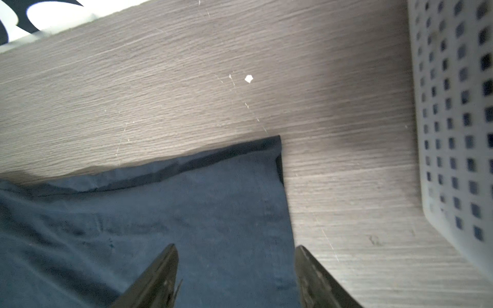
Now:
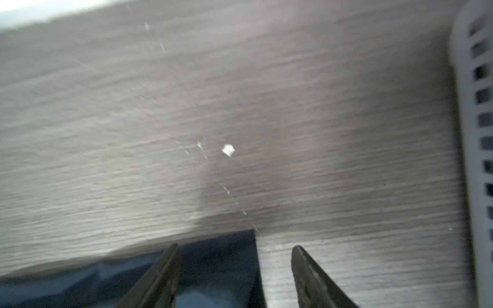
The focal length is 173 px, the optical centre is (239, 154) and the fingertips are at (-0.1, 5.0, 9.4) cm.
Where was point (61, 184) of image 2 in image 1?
[144, 106]
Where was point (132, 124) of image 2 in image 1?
[188, 65]
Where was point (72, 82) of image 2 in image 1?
[152, 41]
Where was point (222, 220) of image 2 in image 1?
[243, 125]
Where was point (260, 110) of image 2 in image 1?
[271, 50]
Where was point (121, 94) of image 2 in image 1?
[182, 47]
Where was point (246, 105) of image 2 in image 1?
[261, 48]
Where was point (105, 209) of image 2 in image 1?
[170, 120]
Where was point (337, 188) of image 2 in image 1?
[322, 101]
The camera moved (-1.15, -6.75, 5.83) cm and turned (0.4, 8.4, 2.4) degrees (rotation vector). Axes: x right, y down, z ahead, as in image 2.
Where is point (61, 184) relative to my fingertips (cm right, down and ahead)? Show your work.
In image 1: (144, 106)
Lens distortion: small
Without the rotation = (144, 106) rotated by (-0.4, -8.4, -2.4) degrees = (106, 108)
Parallax in y = 108 - 184 = -76 px
Pixels from centre = 108 - 154 = -46 px
Depth = (focal length · move down - pixels from centre · move ahead) / parallax = (173 · (-6.75) - (-46) · 5.83) / (-76) = (-1167.75 - (-268.18)) / (-76) = -899.57 / (-76) = 11.8 cm
Right of the camera ≈ -12.2 cm
Down from the camera ≈ 1.9 cm
Offset = (right, down, depth) - fingertips = (-12.2, 1.9, 11.8) - (-0.1, 5.0, 9.4) = (-12.1, -3.1, 2.4) cm
Between the fingers? no
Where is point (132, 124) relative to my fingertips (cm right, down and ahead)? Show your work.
In image 1: (188, 65)
Lens distortion: small, but non-square pixels can throw off triangulation
Depth ≈ 12.3 cm
Right of the camera = (x - centre x) · depth / focal length = (132 - 239) · 12.3 / 173 = -7.6 cm
Down from the camera = (y - centre y) · depth / focal length = (124 - 154) · 12.3 / 173 = -2.1 cm
Offset = (right, down, depth) - fingertips = (-7.6, -2.1, 12.3) - (-0.1, 5.0, 9.4) = (-7.5, -7.1, 2.9) cm
Between the fingers? no
